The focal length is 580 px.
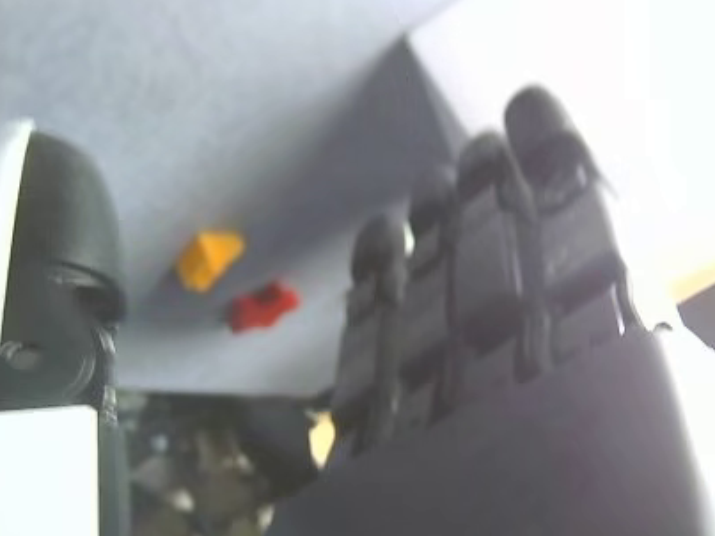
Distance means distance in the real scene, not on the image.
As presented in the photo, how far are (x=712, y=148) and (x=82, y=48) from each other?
0.245m

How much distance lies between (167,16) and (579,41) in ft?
0.564

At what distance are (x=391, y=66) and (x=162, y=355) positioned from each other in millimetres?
317

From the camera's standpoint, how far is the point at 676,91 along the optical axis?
24.6cm

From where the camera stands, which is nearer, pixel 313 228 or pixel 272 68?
pixel 272 68

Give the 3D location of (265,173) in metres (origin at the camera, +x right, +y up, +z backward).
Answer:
(-0.052, 0.053, -0.342)

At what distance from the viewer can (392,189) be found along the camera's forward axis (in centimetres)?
43.0

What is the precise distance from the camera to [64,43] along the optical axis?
219mm

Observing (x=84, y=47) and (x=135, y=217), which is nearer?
(x=84, y=47)

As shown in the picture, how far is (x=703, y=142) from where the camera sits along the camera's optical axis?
23.7cm

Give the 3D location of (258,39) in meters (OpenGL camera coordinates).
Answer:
(-0.041, 0.095, -0.258)

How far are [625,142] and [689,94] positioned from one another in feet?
0.104

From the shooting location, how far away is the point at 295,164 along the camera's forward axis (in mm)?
348

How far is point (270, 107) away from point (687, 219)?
0.196 m

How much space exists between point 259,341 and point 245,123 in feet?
1.061

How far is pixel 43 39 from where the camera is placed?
0.214 meters

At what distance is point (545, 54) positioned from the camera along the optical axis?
269 mm

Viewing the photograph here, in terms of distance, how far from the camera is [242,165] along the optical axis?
1.072 ft

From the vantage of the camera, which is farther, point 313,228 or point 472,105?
point 313,228

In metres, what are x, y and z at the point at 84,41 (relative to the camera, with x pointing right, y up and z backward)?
(-0.098, 0.081, -0.223)

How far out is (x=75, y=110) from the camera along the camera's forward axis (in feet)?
0.808
